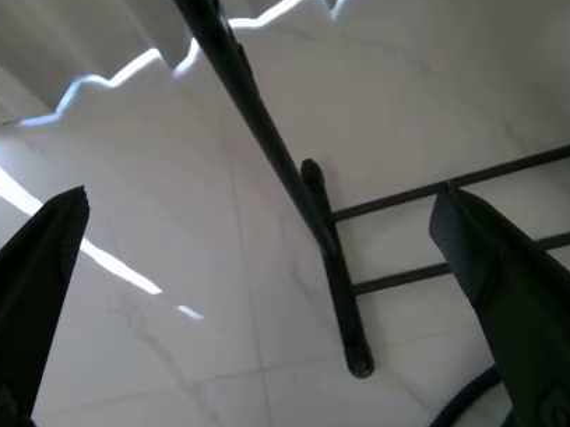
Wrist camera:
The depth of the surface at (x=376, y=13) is 1.061 m.
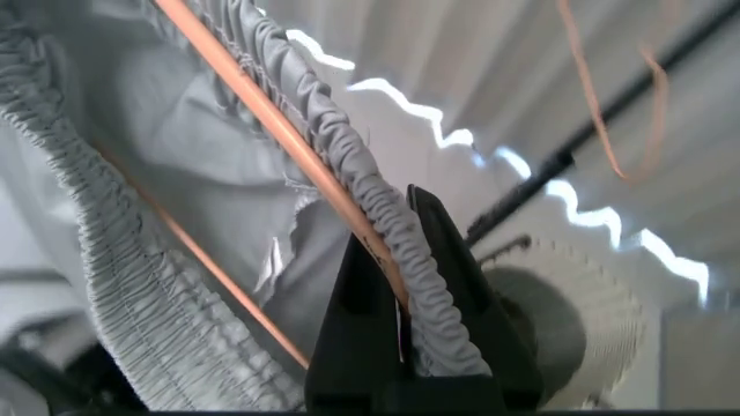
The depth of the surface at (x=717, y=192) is 1.126 m.
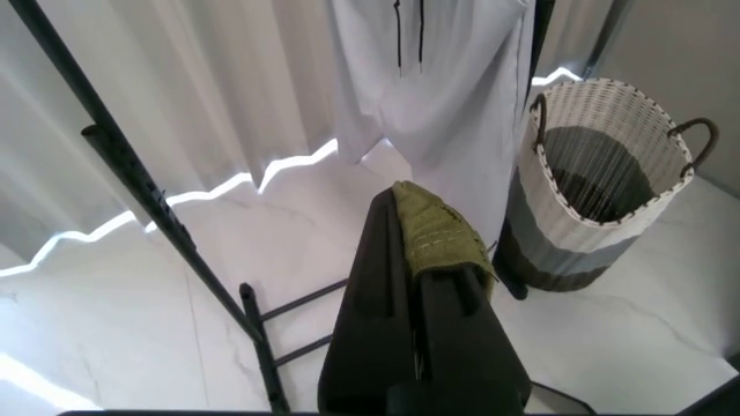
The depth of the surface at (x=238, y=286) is 1.170 m.
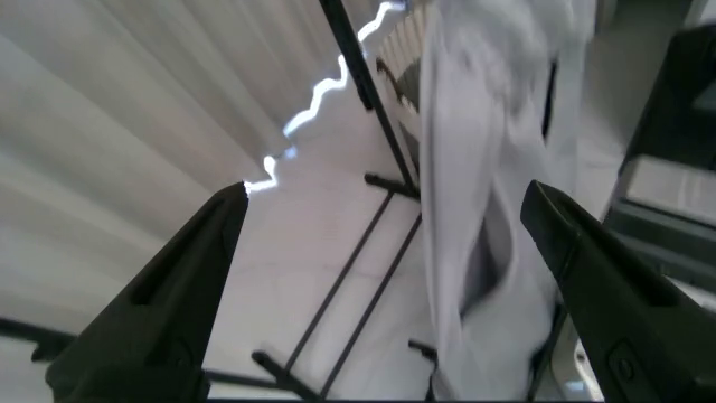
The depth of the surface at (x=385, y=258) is 1.204 m.
